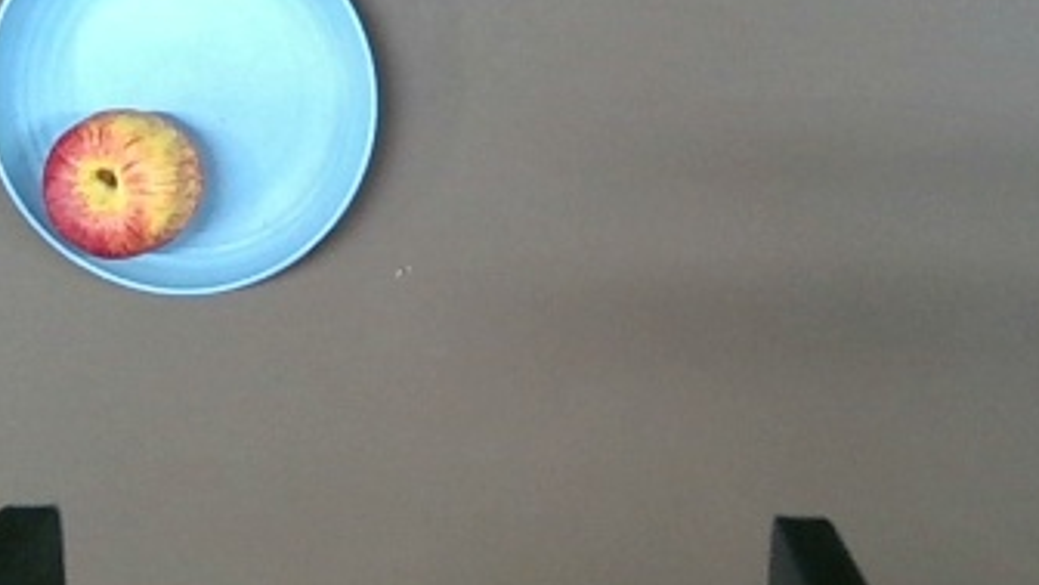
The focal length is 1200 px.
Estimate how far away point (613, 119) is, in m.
0.627
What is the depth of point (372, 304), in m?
0.639
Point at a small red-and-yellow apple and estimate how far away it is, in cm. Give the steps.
Position in the image: (125, 171)
Opposite edges: (44, 184), (202, 184)
Size in the image = 202 − 44 = 158 px
Actual size ≈ 7.4 cm
Distance from the camera = focal length × actual size / size in the image = 1200 × 7.4 / 158 = 56.2 cm
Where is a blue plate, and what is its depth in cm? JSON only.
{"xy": [187, 10], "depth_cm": 61.4}
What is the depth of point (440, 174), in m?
0.631
